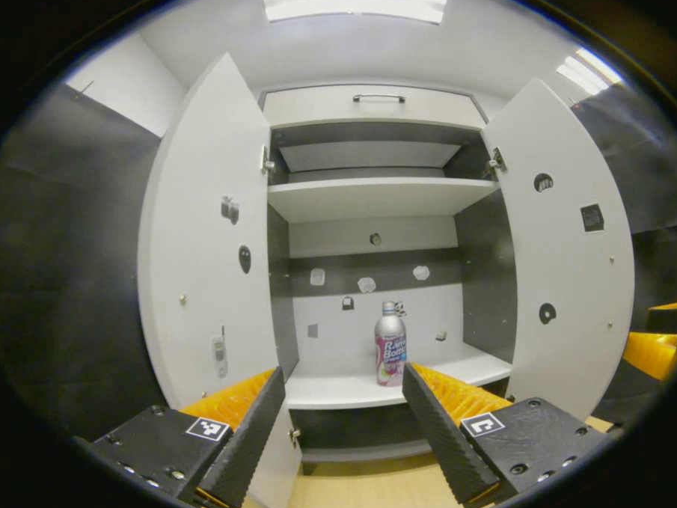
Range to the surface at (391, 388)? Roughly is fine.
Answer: 39 centimeters
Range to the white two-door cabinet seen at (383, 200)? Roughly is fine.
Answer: 51 centimeters
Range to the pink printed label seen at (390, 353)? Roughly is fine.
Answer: 41 centimeters
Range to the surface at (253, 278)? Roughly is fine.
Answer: 30 centimeters
